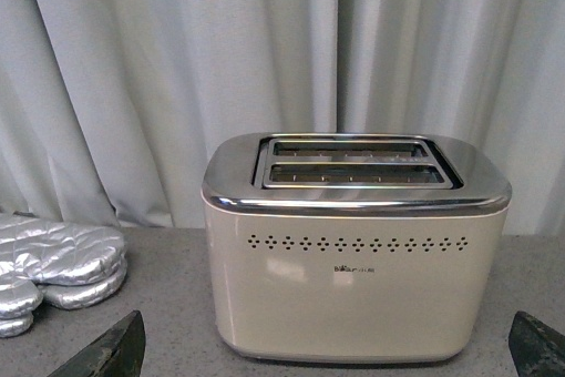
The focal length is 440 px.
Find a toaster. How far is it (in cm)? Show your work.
Pixel: (353, 241)
Endpoints: (208, 248), (495, 248)
Size in pixels = 495 − 208 = 287 px
Physical size ≈ 22.6 cm
Depth = focal length × physical size / size in pixels = 440 × 22.6 / 287 = 34.6 cm
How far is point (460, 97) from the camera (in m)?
0.52
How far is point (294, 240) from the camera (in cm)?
33.1
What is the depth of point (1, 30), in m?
0.48
